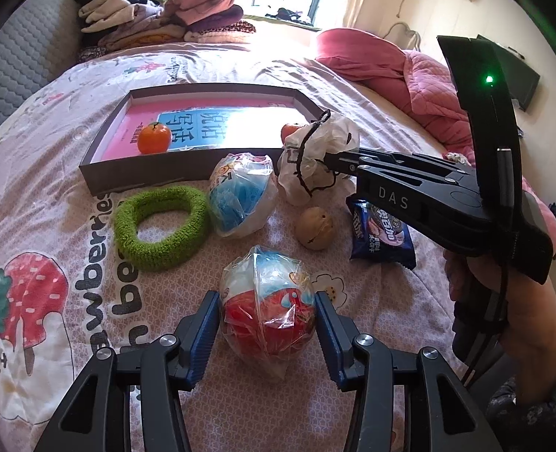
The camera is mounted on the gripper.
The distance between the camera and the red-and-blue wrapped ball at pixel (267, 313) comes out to 9.2 centimetres.
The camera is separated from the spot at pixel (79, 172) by 17.7 centimetres.
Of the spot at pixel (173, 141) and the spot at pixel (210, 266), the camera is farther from the spot at pixel (173, 141).
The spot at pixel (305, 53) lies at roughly 82.0 centimetres from the camera.
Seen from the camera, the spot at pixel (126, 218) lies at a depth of 13.4 centimetres.
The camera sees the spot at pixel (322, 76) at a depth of 58.8 centimetres.
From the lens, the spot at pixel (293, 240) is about 17.6 centimetres away.
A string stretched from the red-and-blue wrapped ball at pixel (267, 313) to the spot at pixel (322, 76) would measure 72.0 centimetres.
